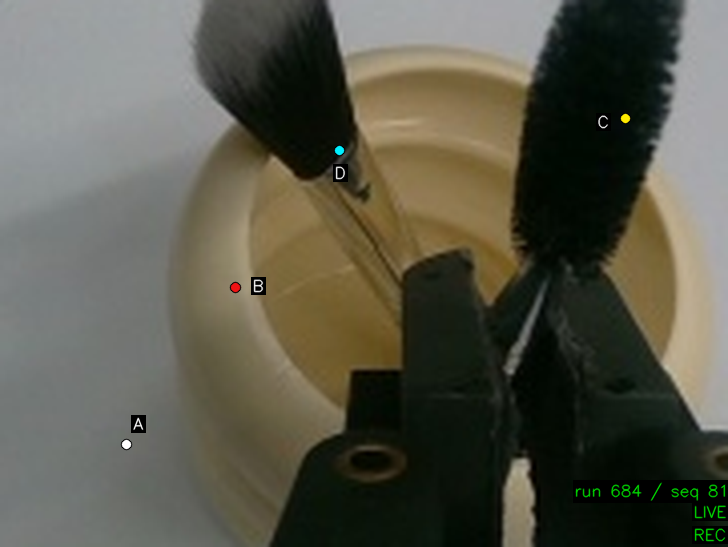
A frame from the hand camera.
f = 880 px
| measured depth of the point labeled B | 14.7 cm |
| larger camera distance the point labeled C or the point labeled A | the point labeled A |
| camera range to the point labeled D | 15.0 cm |
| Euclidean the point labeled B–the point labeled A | 10.2 cm |
